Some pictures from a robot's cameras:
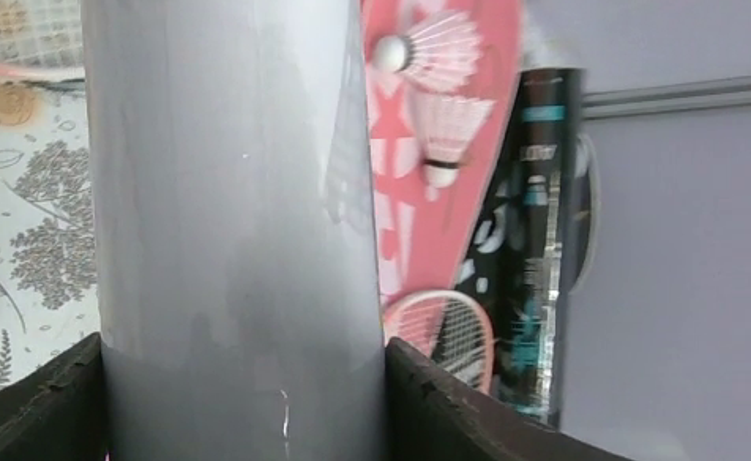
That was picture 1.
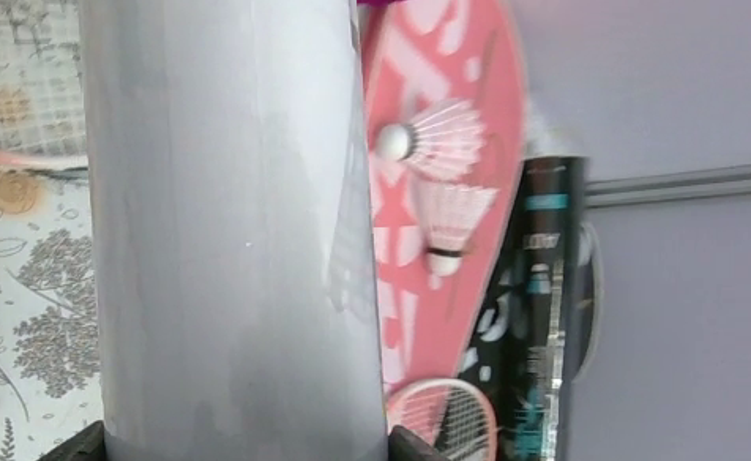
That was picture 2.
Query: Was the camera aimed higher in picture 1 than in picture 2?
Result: no
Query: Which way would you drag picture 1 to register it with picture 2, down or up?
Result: down
